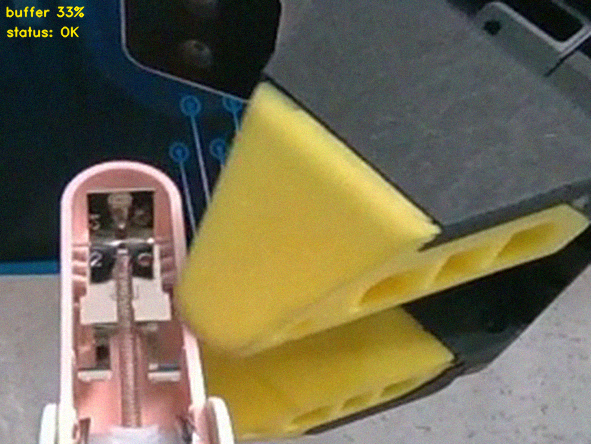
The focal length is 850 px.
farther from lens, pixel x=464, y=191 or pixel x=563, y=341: Pixel x=563, y=341
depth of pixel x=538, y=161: 129 mm
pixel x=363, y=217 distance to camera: 123 mm
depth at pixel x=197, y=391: 125 mm
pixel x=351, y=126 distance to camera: 128 mm
